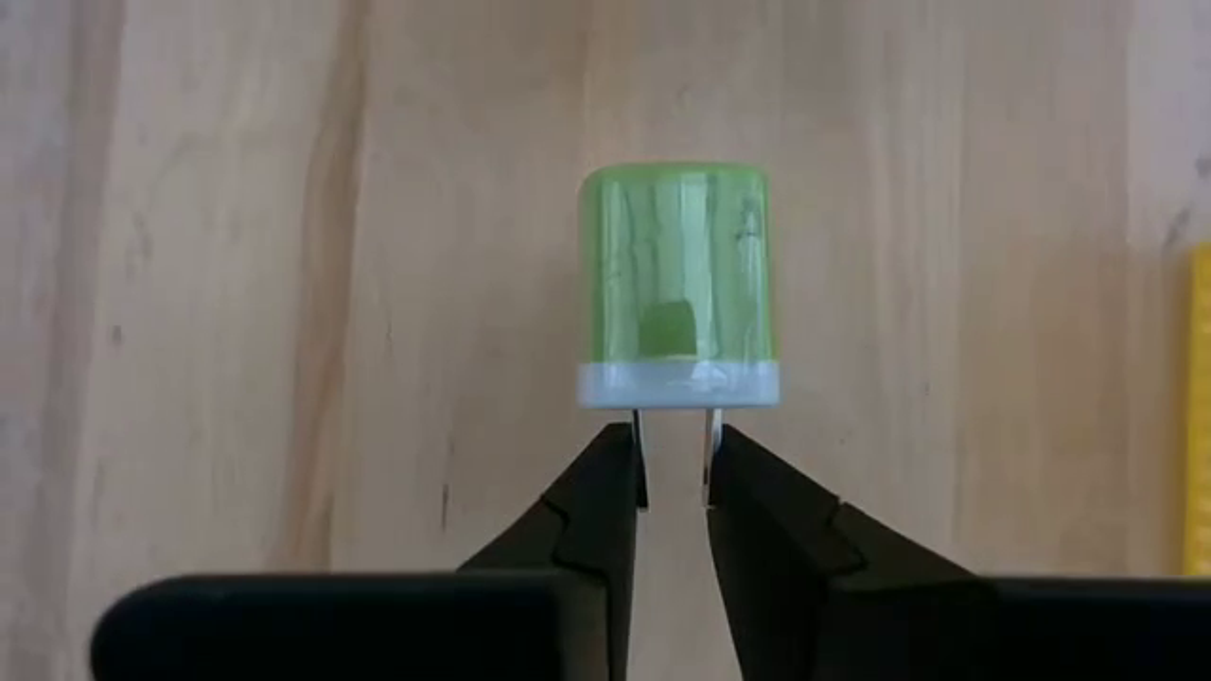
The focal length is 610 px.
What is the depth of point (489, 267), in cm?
12.4
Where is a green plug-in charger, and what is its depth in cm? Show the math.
Position in the image: (676, 265)
Edges: (679, 163), (679, 407)
Size in the image = 407 - 163 = 244 px
True size ~ 3.1 cm
Distance from the camera = focal length * true size / size in the image = 610 * 3.1 / 244 = 7.8 cm
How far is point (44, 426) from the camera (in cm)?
11.0
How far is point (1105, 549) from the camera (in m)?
0.141
